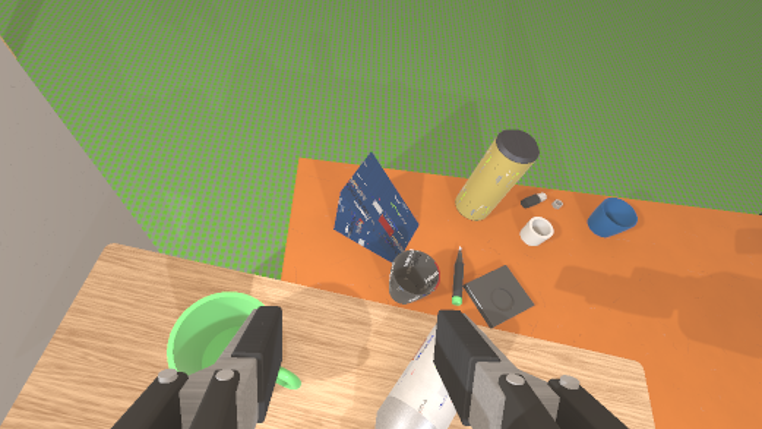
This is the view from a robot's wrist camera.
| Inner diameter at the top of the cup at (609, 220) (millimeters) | 49 |
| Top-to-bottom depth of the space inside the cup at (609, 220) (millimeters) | 30 |
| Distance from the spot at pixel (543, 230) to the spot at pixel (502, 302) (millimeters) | 137 |
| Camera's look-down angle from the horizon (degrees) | 55 |
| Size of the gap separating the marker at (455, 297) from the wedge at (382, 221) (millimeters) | 63 |
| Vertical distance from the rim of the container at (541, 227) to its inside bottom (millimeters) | 22 |
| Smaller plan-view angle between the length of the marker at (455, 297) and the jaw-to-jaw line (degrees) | 79 |
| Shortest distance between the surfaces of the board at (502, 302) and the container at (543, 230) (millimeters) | 59 |
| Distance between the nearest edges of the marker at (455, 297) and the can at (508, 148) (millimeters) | 51 |
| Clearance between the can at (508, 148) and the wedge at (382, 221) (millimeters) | 65 |
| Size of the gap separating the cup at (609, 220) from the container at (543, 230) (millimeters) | 80 |
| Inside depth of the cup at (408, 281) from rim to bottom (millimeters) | 55 |
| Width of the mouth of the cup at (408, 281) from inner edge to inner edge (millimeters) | 54 |
